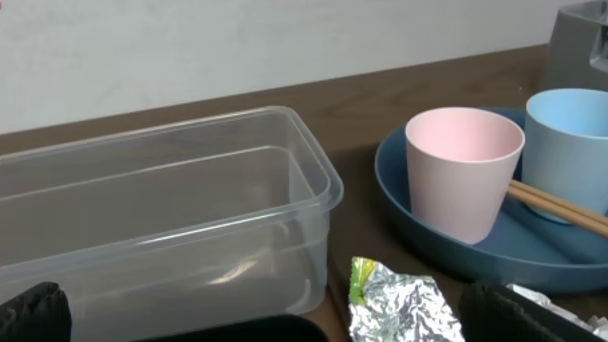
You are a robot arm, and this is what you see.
[INFO] sideways move to the pink cup at (462,169): Right by 12.5 cm
[INFO] L/R of the foil wrapper at (413,334) w.r.t. gripper: Right
[INFO] remaining stroke from the fingertips to the pink cup at (462,169): 16.7 cm
